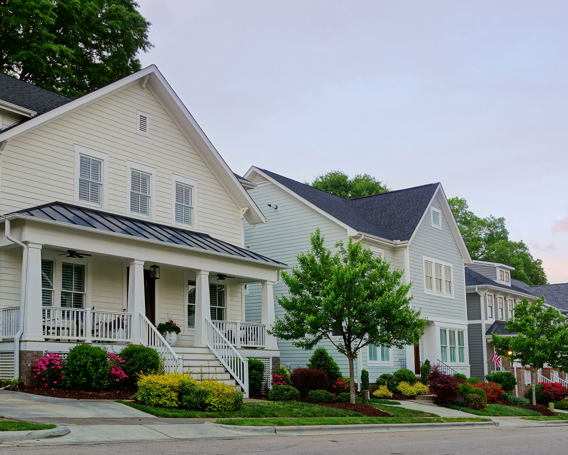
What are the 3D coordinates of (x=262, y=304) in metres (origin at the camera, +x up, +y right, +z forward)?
(-2.55, -0.71, 21.27)

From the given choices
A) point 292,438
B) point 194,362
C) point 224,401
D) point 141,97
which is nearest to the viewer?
point 292,438

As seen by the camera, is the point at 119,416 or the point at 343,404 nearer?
the point at 119,416

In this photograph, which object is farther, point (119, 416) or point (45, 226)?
point (45, 226)

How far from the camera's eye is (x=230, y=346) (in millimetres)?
18594

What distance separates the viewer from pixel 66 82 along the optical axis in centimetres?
3481

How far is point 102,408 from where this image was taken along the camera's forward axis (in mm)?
13055

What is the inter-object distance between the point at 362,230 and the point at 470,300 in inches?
523

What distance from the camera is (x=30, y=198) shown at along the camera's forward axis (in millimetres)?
17562

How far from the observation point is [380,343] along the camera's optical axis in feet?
64.3

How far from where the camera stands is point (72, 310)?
16375 mm

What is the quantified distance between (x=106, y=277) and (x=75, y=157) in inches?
144

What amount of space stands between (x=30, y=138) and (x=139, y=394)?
797 centimetres

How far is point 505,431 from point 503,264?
26.8 meters

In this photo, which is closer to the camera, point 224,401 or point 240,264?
point 224,401

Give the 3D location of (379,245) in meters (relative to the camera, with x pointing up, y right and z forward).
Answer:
(-0.83, 4.33, 28.95)

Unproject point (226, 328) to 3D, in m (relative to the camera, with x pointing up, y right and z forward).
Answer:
(-3.38, -1.94, 21.44)

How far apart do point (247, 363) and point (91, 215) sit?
606cm

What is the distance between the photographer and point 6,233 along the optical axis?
1516 cm

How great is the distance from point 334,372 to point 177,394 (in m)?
10.4

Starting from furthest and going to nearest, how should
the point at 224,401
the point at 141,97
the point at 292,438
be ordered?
the point at 141,97 → the point at 224,401 → the point at 292,438

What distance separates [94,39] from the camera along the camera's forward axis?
3644 centimetres

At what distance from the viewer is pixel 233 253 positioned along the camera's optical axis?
814 inches
